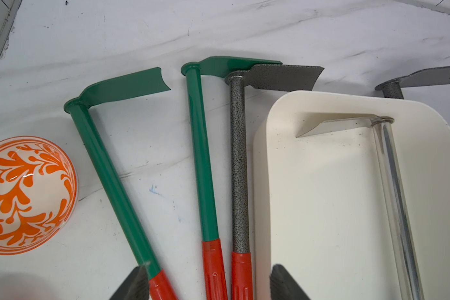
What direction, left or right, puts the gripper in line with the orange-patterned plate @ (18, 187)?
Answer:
left
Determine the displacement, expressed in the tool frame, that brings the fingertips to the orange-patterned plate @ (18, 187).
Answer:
left by 21.5cm, down by 6.4cm and forward by 15.0cm
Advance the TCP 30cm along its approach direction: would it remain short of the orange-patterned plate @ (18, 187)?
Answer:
no
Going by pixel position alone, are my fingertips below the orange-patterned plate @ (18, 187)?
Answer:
yes
